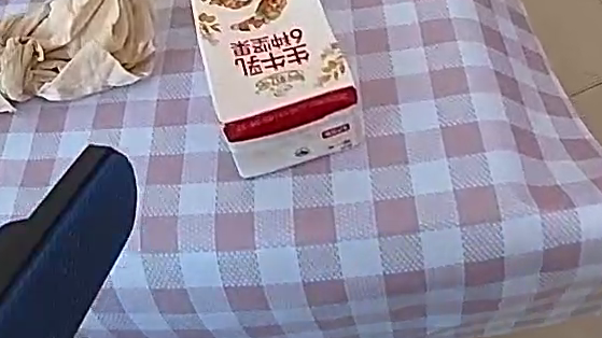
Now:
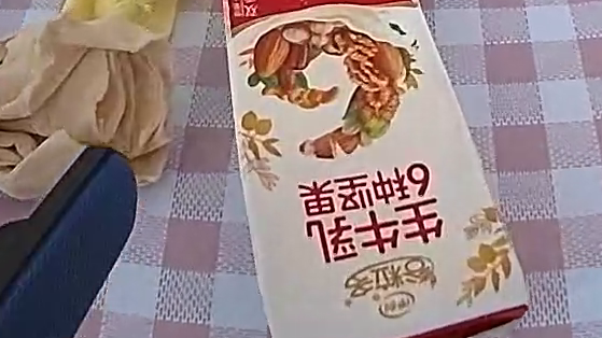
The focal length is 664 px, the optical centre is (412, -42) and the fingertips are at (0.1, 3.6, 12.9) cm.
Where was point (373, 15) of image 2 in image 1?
out of view
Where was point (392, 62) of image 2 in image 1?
out of view
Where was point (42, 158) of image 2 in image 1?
[76, 65]
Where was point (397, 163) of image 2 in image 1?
[284, 29]
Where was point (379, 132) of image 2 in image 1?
[274, 17]
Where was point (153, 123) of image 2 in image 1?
[146, 39]
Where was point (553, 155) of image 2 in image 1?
[391, 43]
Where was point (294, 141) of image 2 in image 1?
[227, 24]
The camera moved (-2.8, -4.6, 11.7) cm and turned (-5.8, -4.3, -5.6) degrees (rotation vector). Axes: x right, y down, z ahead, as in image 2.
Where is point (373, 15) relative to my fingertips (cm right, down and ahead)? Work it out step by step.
Match in image 1: out of view, so can't triangulate
Estimated depth ≈ 16.6 cm
Right of the camera = (x − centre x) × depth / focal length = (373 − 412) × 16.6 / 664 = -1.0 cm
Down from the camera = (y − centre y) × depth / focal length = (15 − (-42)) × 16.6 / 664 = 1.4 cm
From the fingertips = (right, down, depth) − fingertips = (-1.0, 1.4, 16.6) − (0.1, 3.6, 12.9) = (-1.1, -2.2, 3.7) cm
Between the fingers? no
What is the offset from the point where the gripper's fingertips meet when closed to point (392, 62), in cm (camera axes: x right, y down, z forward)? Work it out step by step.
Match in image 1: out of view, so can't triangulate
Estimated depth ≈ 15.6 cm
Right of the camera = (x − centre x) × depth / focal length = (392 − 412) × 15.6 / 664 = -0.5 cm
Down from the camera = (y − centre y) × depth / focal length = (62 − (-42)) × 15.6 / 664 = 2.4 cm
From the fingertips = (right, down, depth) − fingertips = (-0.5, 2.4, 15.6) − (0.1, 3.6, 12.9) = (-0.6, -1.2, 2.7) cm
Between the fingers? no
